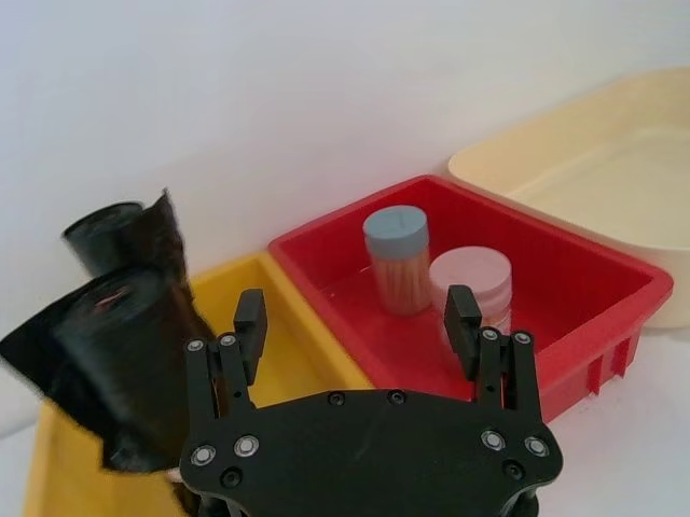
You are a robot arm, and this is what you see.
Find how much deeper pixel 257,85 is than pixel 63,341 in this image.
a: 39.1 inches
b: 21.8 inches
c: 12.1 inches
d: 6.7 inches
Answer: d
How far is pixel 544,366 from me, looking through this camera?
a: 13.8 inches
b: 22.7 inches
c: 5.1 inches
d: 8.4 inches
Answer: d
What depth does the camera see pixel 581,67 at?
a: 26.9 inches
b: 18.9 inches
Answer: b
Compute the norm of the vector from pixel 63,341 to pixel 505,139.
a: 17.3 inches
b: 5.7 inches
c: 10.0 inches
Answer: a
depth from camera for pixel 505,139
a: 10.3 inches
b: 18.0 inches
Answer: b
